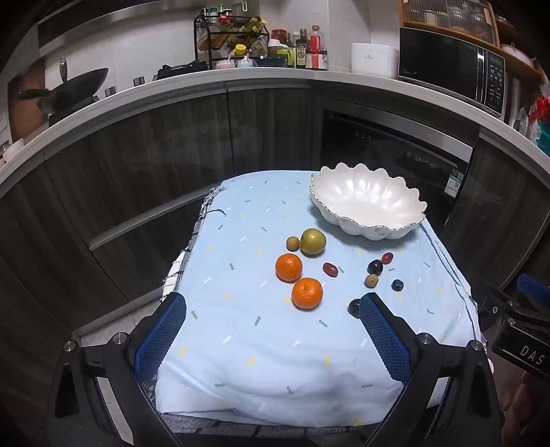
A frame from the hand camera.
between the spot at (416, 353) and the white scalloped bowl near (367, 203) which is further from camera the white scalloped bowl near (367, 203)
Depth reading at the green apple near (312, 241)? 36 cm
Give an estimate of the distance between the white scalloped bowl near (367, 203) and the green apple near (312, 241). 24 cm
